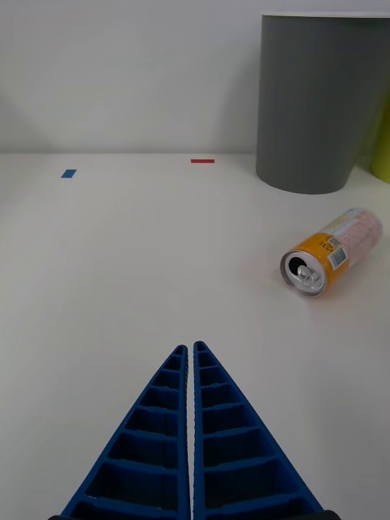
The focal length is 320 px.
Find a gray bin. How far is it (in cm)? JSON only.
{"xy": [317, 98], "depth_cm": 41.9}
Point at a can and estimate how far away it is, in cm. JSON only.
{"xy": [313, 266], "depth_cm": 30.4}
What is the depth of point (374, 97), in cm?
42.7
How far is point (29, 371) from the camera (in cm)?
25.8
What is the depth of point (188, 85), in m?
0.581
